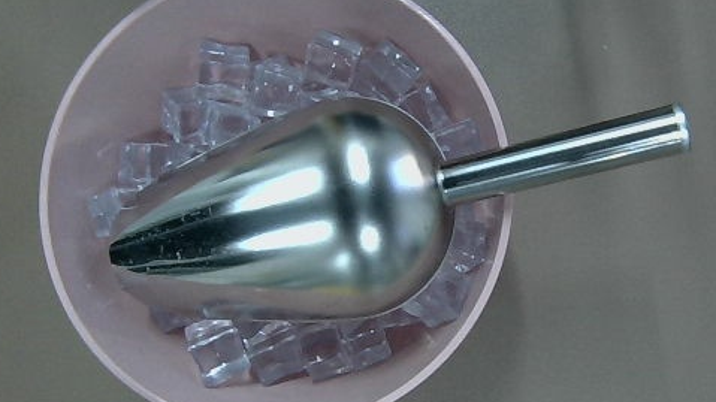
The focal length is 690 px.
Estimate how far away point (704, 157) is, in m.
0.38
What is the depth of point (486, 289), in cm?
28.1
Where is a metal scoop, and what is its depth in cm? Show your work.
Location: (317, 215)
Edge pixels: (399, 109), (399, 304)
Apparent span = 304 - 109 = 195 px
True span ≈ 8.0 cm
Depth = focal length · true span / apparent span = 690 · 8.0 / 195 = 28.3 cm
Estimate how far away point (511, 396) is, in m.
0.37
